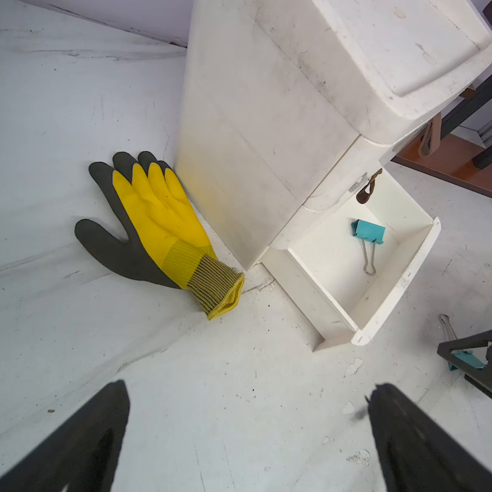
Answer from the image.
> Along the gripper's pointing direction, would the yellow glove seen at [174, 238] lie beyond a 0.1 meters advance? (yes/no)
yes
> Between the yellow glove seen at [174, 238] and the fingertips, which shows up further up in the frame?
The yellow glove seen at [174, 238] is further up in the frame.
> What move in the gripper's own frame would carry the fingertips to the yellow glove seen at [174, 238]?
It's 0.092 meters left, 0.052 meters down and 0.224 meters forward.
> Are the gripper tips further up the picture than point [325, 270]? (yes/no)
No.
